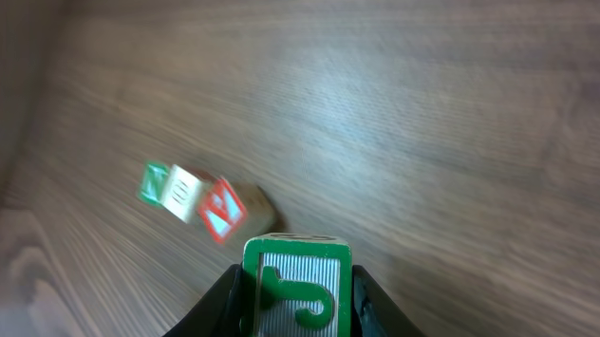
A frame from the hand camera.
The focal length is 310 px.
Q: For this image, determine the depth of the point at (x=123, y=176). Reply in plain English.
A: Maybe 0.300 m.
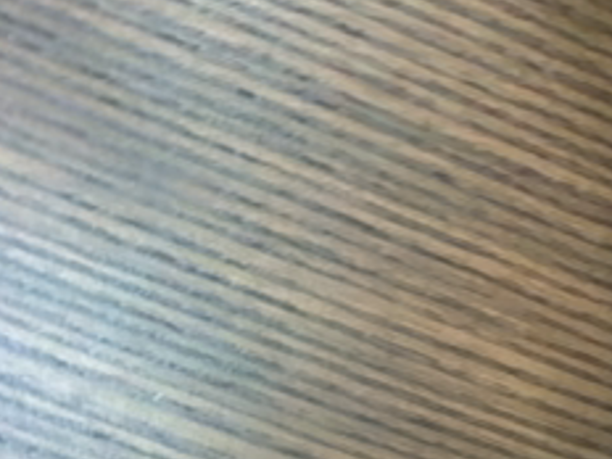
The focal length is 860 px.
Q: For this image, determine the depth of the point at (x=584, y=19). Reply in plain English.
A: Maybe 0.091 m.
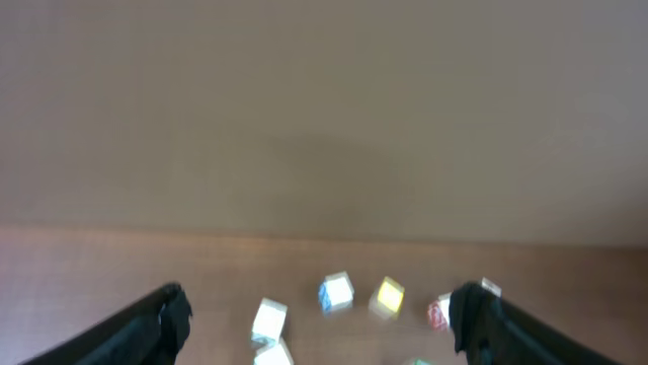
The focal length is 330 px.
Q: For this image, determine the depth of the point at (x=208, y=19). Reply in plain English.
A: Maybe 0.215 m.
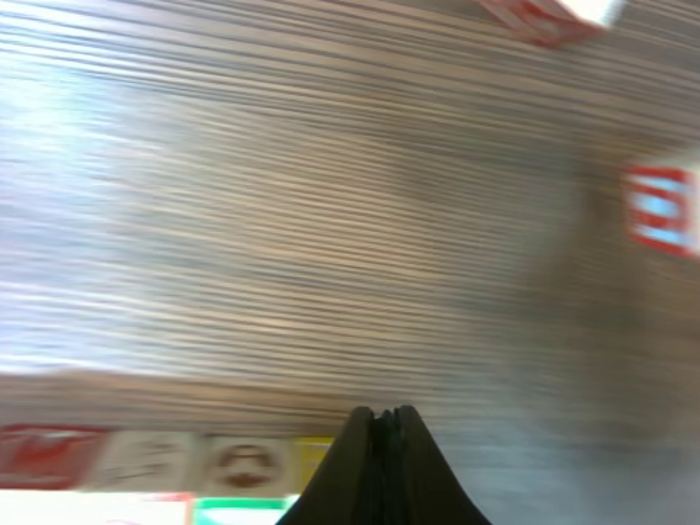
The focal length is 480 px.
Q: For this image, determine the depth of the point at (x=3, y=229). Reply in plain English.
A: Maybe 0.144 m.
